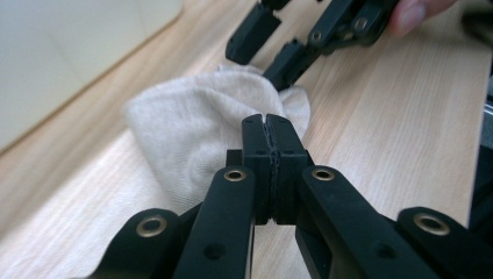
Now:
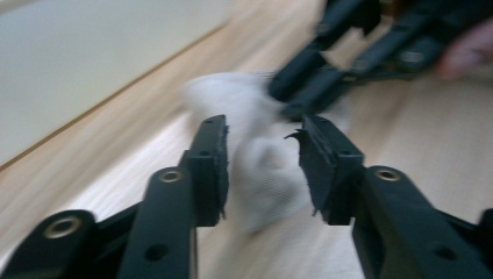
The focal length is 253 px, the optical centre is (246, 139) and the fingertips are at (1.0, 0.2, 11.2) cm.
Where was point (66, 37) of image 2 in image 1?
out of view
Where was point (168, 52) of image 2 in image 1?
[118, 54]
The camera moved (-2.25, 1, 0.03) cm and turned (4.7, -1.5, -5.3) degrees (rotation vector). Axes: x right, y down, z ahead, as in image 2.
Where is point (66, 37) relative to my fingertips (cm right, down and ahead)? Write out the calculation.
Same point in image 1: out of view, so can't triangulate
Depth ≈ 11.8 cm
Right of the camera = (x − centre x) × depth ÷ focal length = (66 − 246) × 11.8 ÷ 253 = -8.4 cm
Down from the camera = (y − centre y) × depth ÷ focal length = (37 − 139) × 11.8 ÷ 253 = -4.8 cm
Offset = (right, down, depth) − fingertips = (-8.4, -4.8, 11.8) − (1.0, 0.2, 11.2) = (-9.4, -5.0, 0.6) cm
Between the fingers? no
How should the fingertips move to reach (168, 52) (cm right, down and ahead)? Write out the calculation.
Same point in image 1: (118, 54)
Lens distortion: small
With the camera's turn undone = (118, 54) rotated by (-4.7, 1.5, 5.3) degrees = (136, 67)
Shift in x = 136 − 168 = -32 px
Pixels from centre = 136 − 246 = -110 px
Depth = (focal length × move right − pixels from centre × move ahead) ÷ shift = (253 × (-2.25) − (-110) × 0.03) ÷ (-32) = (-569.25 − (-3.3)) ÷ (-32) = -565.95 ÷ (-32) = 17.7 cm
Right of the camera = (x − centre x) × depth ÷ focal length = (168 − 246) × 17.7 ÷ 253 = -5.5 cm
Down from the camera = (y − centre y) × depth ÷ focal length = (52 − 139) × 17.7 ÷ 253 = -6.1 cm
Offset = (right, down, depth) − fingertips = (-5.5, -6.1, 17.7) − (1.0, 0.2, 11.2) = (-6.5, -6.3, 6.5) cm
Between the fingers? no
